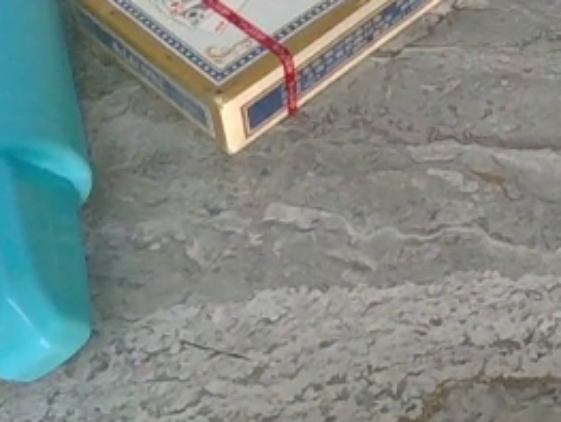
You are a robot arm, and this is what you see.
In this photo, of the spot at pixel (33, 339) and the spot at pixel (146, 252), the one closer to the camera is the spot at pixel (33, 339).
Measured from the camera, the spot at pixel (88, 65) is 21 centimeters away.
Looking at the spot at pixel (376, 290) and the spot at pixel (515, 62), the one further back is the spot at pixel (515, 62).
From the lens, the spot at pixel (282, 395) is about 16 centimeters away.
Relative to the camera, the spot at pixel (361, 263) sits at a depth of 17 centimeters.
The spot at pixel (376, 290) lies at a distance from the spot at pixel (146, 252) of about 5 centimeters.
